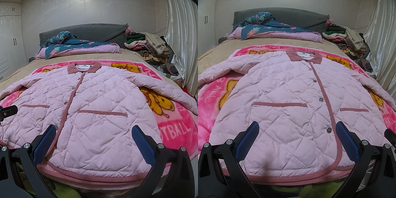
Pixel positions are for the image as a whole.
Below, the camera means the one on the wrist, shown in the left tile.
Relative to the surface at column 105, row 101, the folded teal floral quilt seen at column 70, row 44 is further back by 1.08 m.
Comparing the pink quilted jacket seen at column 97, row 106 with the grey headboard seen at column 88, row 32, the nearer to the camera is the pink quilted jacket.
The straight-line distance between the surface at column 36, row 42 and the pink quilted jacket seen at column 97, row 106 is 2.88 m.
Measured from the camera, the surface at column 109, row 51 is 1.28 m away.
